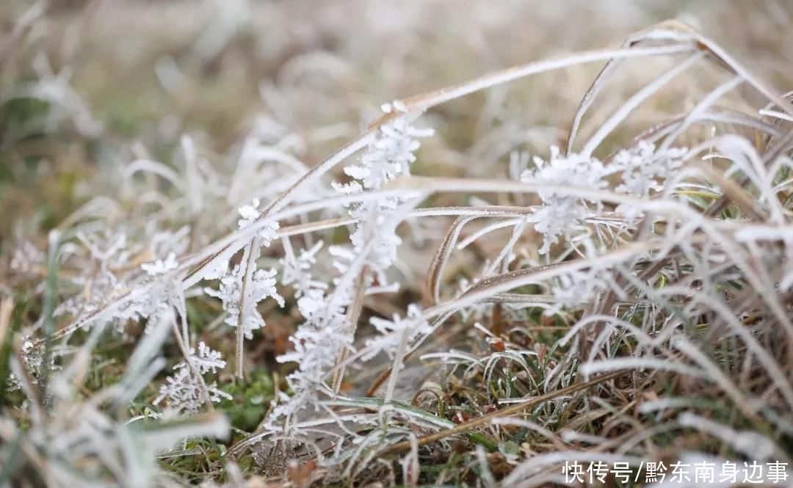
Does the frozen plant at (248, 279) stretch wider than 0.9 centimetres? yes
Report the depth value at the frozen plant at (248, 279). ~28.9 centimetres
